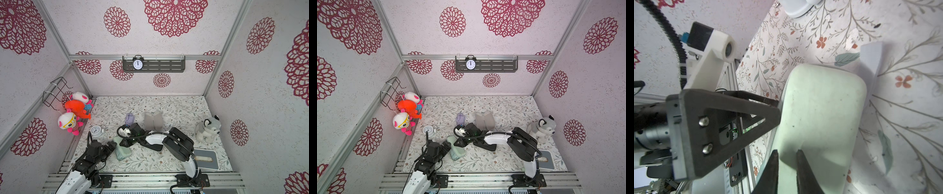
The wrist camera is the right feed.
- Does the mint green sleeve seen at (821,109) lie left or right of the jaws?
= right
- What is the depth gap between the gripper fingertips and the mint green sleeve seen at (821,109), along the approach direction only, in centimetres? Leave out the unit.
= 1.4
